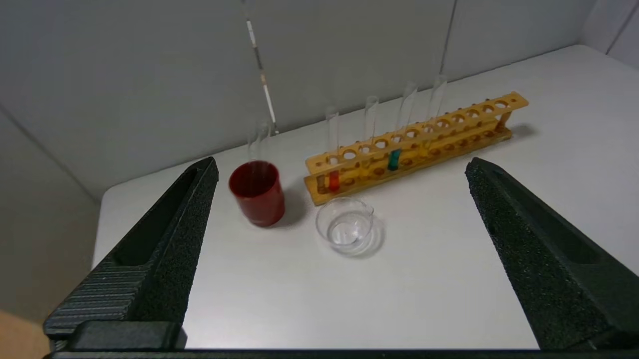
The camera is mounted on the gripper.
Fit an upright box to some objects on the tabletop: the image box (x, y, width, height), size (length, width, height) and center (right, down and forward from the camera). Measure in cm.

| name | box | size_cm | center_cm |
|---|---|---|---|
| red cup | [229, 161, 56, 66] | [8.1, 7.7, 8.3] | [-9.9, 2.7, 53.7] |
| wooden test tube rack | [305, 92, 224, 113] | [41.9, 10.0, 8.6] | [17.3, -7.7, 58.4] |

